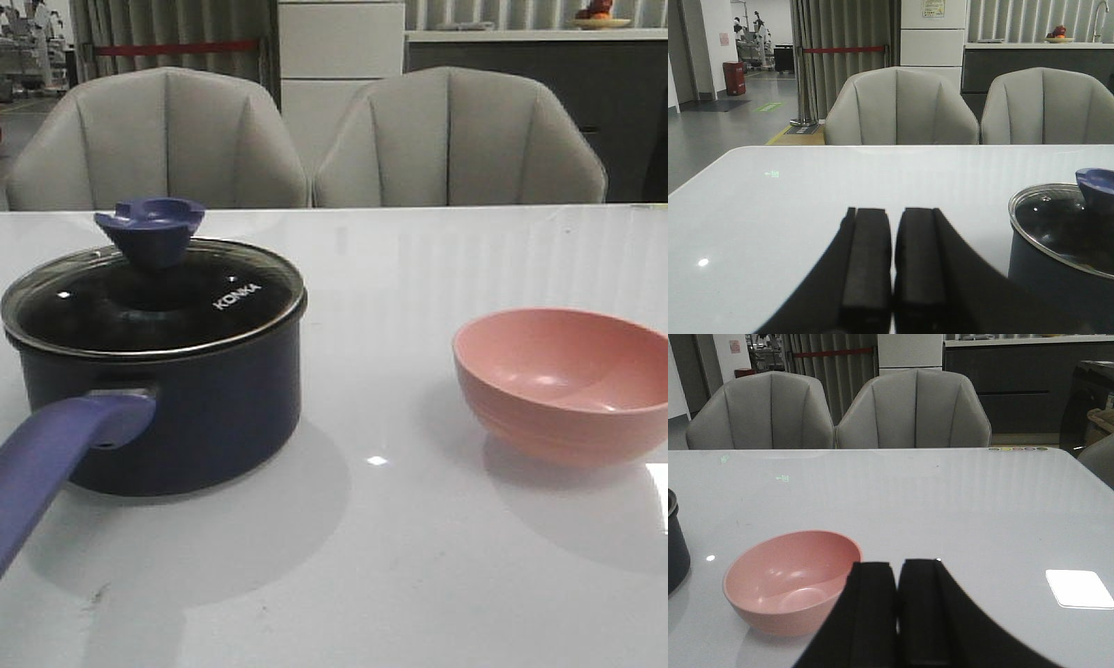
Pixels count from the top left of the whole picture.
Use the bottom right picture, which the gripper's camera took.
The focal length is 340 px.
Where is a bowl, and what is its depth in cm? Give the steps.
Pixel: (791, 578)
Edges: (756, 628), (815, 530)
Size in pixels = √((815 − 756)² + (628 − 530)²) = 114 px
True size ≈ 13.2 cm
Distance = focal length × true size / size in pixels = 340 × 13.2 / 114 = 39.4 cm
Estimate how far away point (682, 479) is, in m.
0.789
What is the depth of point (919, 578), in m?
0.107
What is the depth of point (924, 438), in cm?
124.7
